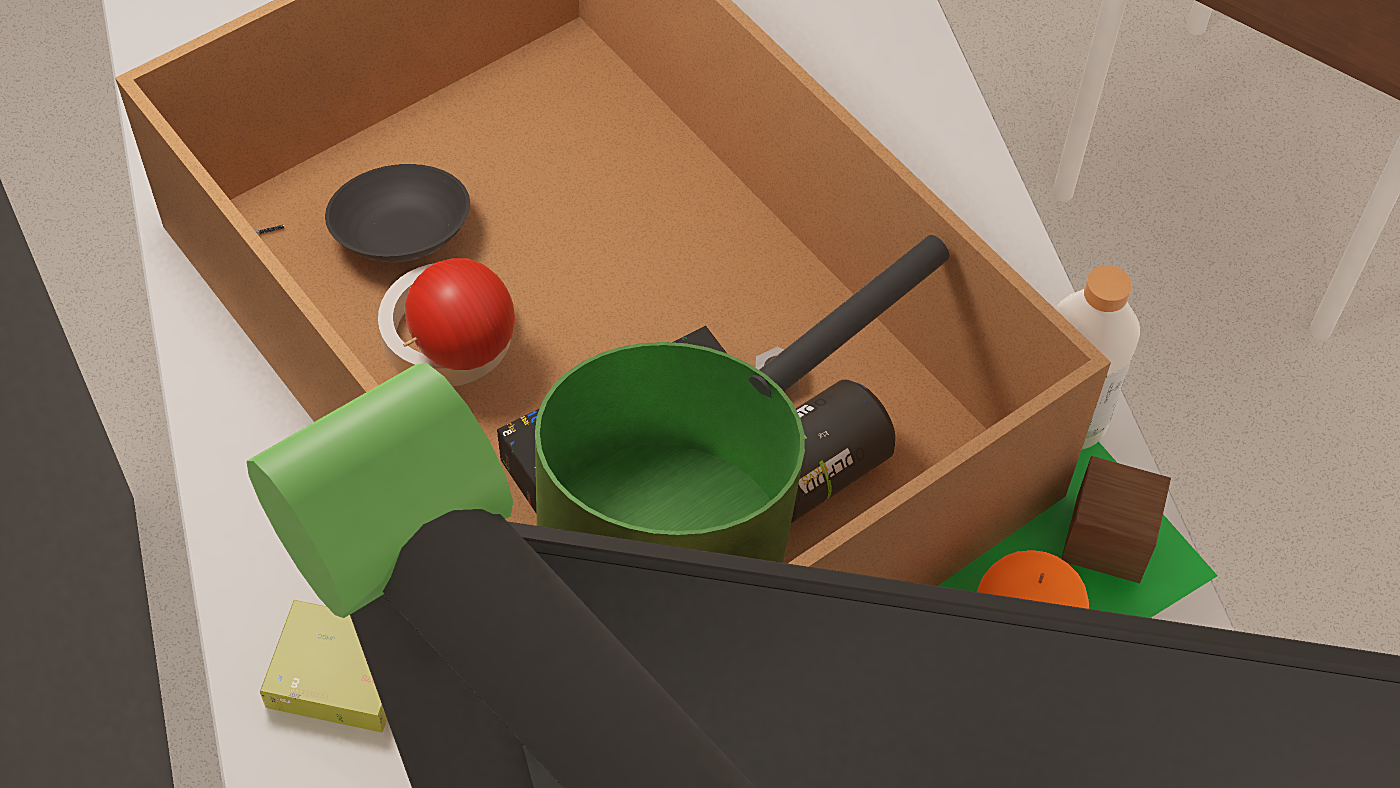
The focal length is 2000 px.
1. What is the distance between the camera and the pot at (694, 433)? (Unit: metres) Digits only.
1.37
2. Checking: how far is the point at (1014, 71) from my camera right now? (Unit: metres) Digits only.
2.80
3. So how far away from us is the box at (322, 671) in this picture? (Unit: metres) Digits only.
1.32
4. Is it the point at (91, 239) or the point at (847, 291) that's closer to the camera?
point at (847, 291)
